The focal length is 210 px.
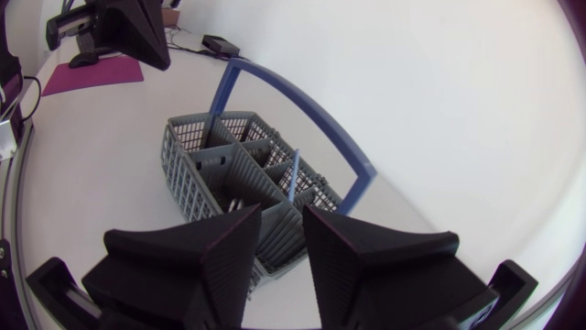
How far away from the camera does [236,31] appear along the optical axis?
1.020 metres

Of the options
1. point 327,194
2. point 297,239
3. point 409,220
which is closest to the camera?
point 297,239

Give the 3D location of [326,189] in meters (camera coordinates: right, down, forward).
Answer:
(0.056, 0.047, 0.274)

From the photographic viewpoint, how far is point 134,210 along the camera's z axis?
0.759 feet

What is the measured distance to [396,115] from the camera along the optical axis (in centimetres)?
59.1

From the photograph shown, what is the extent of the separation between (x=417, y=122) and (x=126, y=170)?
73.5 centimetres

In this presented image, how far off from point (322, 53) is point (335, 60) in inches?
2.46

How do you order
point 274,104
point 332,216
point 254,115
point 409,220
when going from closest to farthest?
point 332,216 < point 254,115 < point 409,220 < point 274,104

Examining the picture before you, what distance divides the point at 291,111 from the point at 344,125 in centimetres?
19.6

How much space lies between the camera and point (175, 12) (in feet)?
4.788

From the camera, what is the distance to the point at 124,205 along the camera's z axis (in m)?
0.227

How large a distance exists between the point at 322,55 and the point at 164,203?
0.712 meters

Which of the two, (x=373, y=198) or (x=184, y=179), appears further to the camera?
(x=373, y=198)

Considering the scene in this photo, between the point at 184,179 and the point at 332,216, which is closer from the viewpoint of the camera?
the point at 332,216

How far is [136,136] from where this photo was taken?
0.331 meters

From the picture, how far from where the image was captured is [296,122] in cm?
66.8

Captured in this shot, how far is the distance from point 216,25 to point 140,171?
1262 mm

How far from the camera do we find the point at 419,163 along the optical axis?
562mm

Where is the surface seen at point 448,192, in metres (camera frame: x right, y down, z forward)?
(0.518, 0.122, 0.503)

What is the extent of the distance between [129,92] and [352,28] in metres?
0.732

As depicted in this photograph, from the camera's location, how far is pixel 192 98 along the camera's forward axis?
51.7 cm

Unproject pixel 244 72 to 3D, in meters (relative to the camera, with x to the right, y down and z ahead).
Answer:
(-0.176, -0.353, 0.844)

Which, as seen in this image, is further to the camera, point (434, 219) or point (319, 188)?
point (434, 219)
